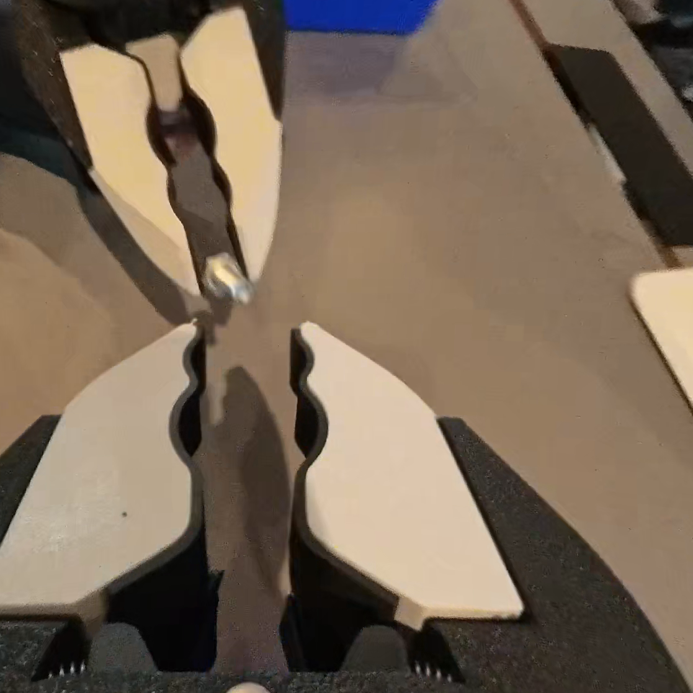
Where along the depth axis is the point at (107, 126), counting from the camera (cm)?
16.3

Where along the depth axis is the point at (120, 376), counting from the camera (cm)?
9.6

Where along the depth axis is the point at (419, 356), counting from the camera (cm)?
34.1

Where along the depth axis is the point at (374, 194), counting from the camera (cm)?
38.9

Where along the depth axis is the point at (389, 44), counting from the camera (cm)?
48.1

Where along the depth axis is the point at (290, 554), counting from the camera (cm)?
24.8

